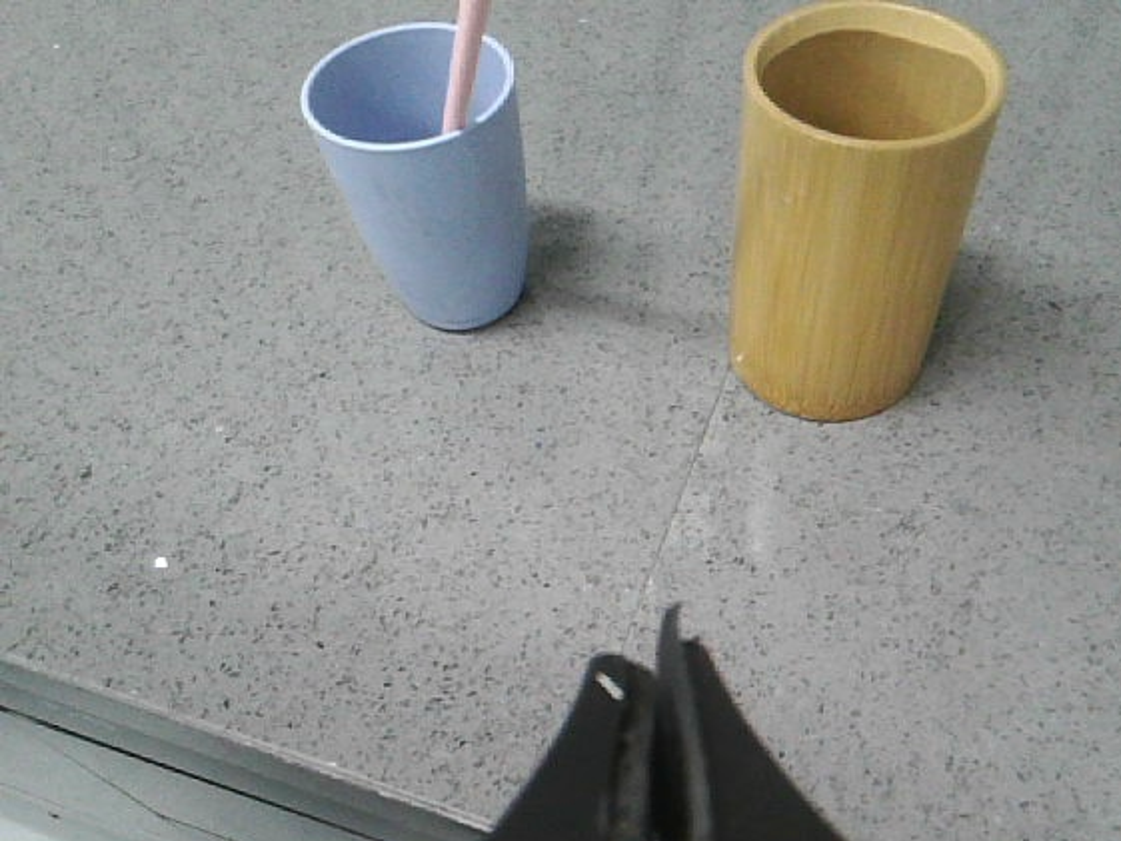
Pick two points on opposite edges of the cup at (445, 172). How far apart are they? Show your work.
Physical size ≈ 6.9 cm
Opposite edges: (351, 208), (521, 144)
Size in pixels = √((521 - 351)² + (208 - 144)²) = 182 px
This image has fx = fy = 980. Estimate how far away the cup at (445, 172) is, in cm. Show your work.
Distance = focal length · physical size / size in pixels = 980 · 6.9 / 182 = 37.2 cm
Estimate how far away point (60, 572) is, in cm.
37.2
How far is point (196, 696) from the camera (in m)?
0.34
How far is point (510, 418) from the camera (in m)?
0.41
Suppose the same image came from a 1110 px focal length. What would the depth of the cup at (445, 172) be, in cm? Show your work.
Distance = focal length · physical size / size in pixels = 1110 · 6.9 / 182 = 42.1 cm
